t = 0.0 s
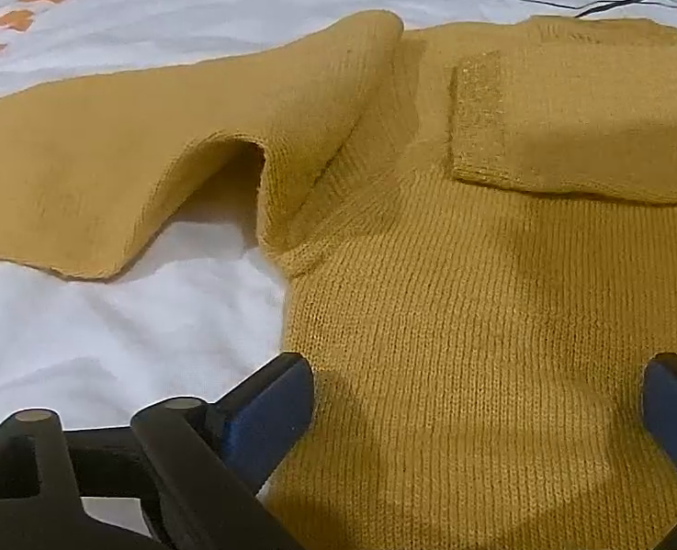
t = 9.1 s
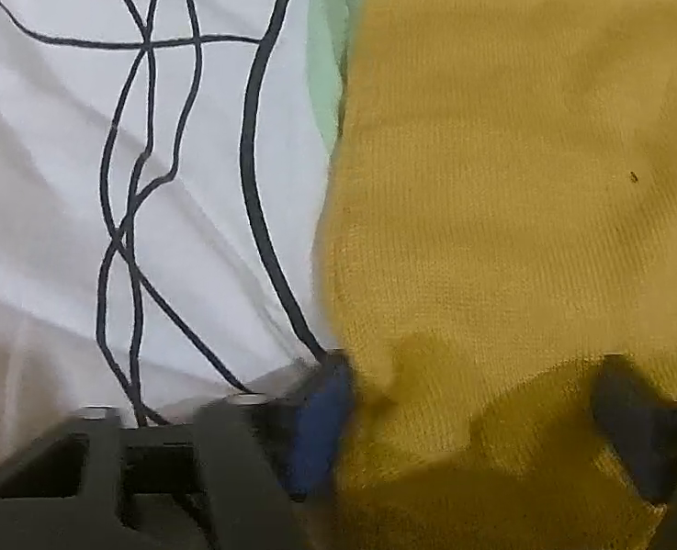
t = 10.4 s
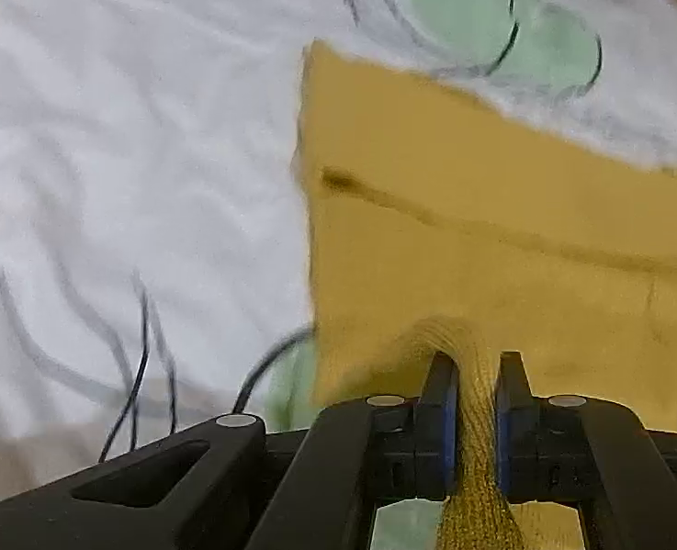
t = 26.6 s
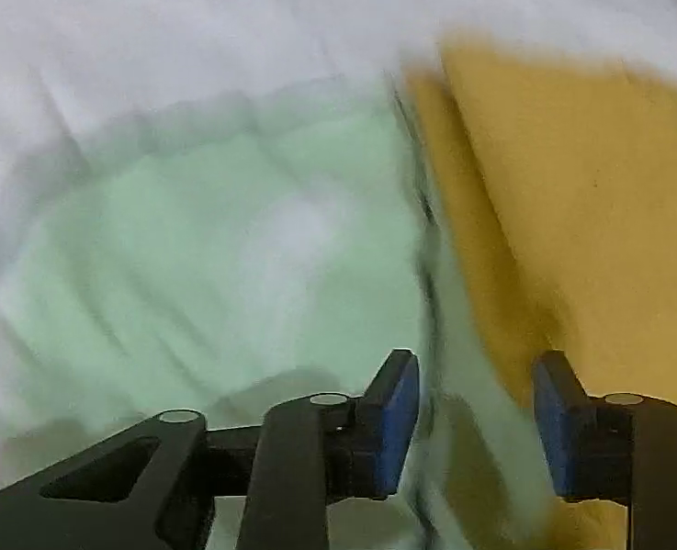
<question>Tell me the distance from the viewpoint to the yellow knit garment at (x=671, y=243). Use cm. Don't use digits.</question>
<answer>twenty-one centimetres</answer>
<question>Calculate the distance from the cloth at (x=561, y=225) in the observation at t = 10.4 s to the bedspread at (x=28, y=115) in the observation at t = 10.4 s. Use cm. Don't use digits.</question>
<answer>thirty-one centimetres</answer>
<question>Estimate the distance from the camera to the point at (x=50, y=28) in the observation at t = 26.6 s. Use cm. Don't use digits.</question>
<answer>twenty-four centimetres</answer>
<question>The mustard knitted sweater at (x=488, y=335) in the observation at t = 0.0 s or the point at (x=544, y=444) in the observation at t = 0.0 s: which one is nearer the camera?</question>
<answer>the point at (x=544, y=444) in the observation at t = 0.0 s</answer>
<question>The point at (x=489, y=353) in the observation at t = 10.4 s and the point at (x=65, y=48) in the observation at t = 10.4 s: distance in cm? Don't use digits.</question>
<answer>twenty-nine centimetres</answer>
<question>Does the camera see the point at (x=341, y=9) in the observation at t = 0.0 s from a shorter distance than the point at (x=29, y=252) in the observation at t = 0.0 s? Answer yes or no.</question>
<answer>no</answer>
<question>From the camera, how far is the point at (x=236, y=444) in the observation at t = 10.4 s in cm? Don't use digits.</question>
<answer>nine centimetres</answer>
